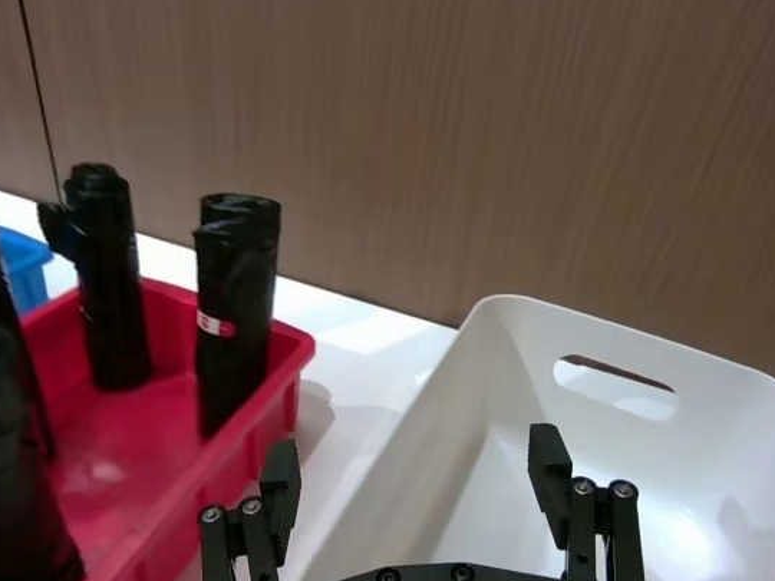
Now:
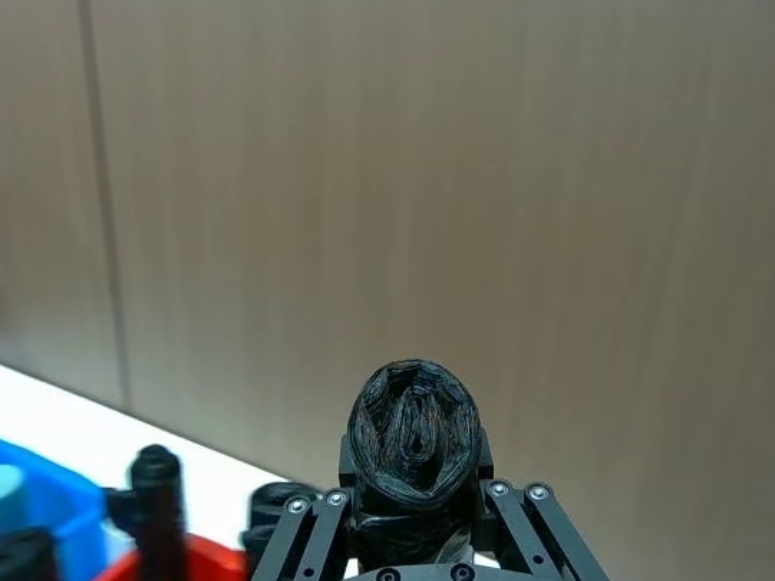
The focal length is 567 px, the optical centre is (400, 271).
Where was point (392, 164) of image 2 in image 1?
out of view
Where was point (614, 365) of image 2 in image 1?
[579, 96]
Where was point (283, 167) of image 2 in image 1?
out of view
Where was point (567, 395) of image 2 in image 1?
[529, 135]
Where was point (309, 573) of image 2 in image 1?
on the gripper
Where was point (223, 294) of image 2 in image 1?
[158, 52]
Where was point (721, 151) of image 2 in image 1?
out of view
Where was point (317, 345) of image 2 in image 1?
[266, 103]
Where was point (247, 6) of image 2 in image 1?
out of view
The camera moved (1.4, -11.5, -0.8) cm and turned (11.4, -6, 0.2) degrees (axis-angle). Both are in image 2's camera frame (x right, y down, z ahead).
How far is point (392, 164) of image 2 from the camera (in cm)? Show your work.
Same point in image 1: out of view, so can't triangulate
Depth by eye ≈ 44.9 cm
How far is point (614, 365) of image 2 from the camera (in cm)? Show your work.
Same point in image 1: (579, 96)
Lens distortion: small
Corrected for the turn = (579, 96) rotated by (-11.4, 6, -0.2) degrees = (638, 209)
Parallax in y = 209 − 365 = -156 px
Pixels from centre = 209 − 271 = -62 px
Depth = (focal length × move down − pixels from centre × move ahead) / parallax = (567 × (-11.5) − (-62) × (-0.8)) / (-156) = (-6520.5 − 49.6) / (-156) = -6570.1 / (-156) = 42.1 cm
